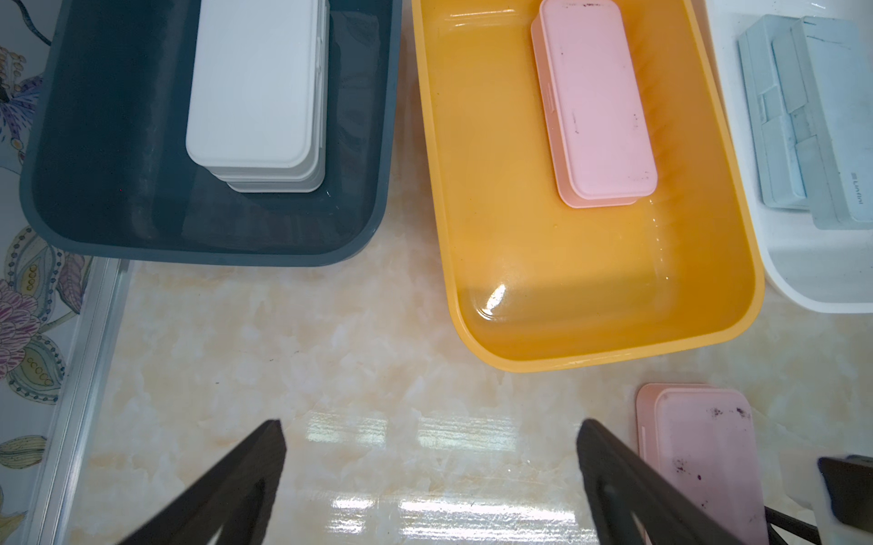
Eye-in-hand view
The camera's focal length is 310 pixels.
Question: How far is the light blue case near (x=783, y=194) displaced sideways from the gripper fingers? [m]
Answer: 0.340 to the right

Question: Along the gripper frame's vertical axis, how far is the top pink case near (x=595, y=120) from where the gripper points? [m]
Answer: 0.073 up

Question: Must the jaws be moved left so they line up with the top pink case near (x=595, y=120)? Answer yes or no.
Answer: no

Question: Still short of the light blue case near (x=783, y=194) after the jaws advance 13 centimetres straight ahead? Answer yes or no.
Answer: yes

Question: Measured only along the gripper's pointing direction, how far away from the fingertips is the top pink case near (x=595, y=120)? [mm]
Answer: 251

